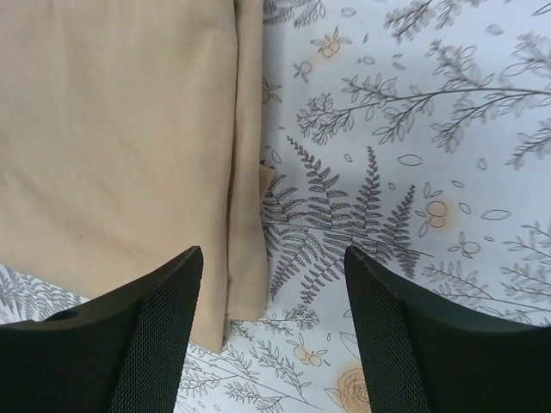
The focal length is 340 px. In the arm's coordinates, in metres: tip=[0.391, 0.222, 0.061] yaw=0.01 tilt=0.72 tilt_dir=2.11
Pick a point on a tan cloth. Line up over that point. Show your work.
Tan cloth: pixel (126, 169)
Going straight down, the gripper lands at: (308, 223)
Gap right in the image ≈ -0.109 m
Gap up in the image ≈ 0.027 m
Image right, in the arm's axes = (cos(yaw), sin(yaw)) = (cos(0.01), sin(0.01)) = (1.000, 0.010)
Image up, in the arm's axes = (-sin(yaw), cos(yaw)) = (-0.010, 1.000)
Move = gap right × image right + gap up × image up = -0.109 × (1.000, 0.010) + 0.027 × (-0.010, 1.000) = (-0.109, 0.026) m
Target = tip + move = (0.391, 0.222) + (-0.109, 0.026) = (0.282, 0.248) m
Distance to move = √((-0.109)² + 0.026²) = 0.112 m
Lined up before moving (within 0.02 m)? 0.112 ≥ 0.02, so no
